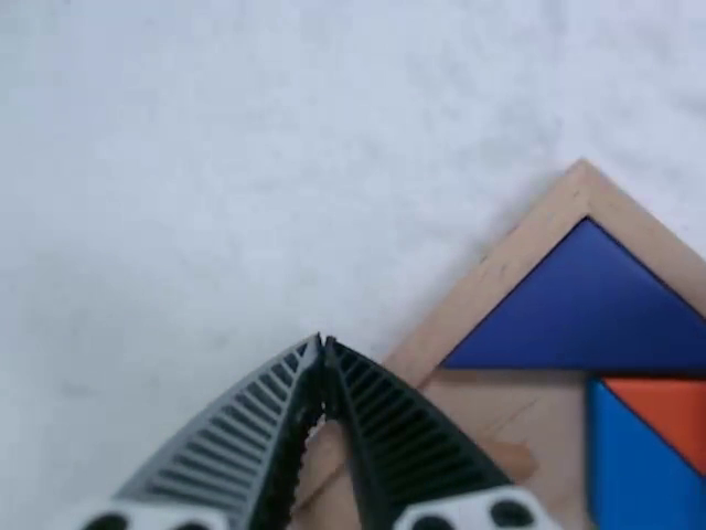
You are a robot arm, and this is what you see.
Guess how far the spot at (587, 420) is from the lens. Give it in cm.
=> 11.5cm
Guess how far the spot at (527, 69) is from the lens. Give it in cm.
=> 12.2cm
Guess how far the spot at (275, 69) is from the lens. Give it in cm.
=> 13.2cm
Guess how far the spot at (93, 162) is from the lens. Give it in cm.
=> 13.9cm
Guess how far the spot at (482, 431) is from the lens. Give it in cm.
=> 12.0cm
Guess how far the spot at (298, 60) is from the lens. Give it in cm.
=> 13.1cm
